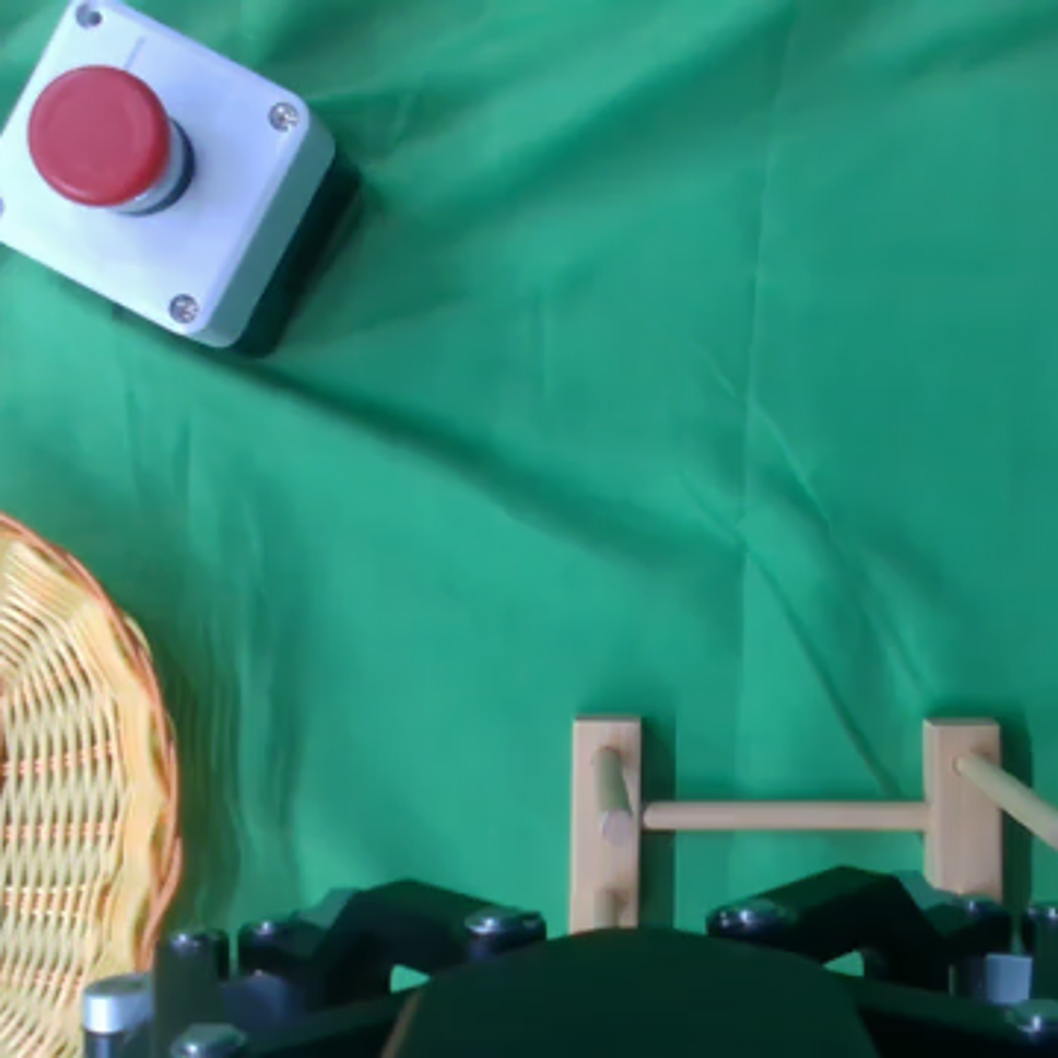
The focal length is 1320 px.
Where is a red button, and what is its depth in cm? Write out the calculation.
Position in the image: (101, 121)
Opposite edges: (30, 138), (168, 138)
Span in pixels = 168 − 30 = 138 px
Physical span ≈ 3.4 cm
Distance from the camera = focal length × physical span / span in pixels = 1320 × 3.4 / 138 = 32.5 cm
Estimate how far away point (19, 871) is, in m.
0.415
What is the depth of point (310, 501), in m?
0.422
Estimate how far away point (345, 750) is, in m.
0.422
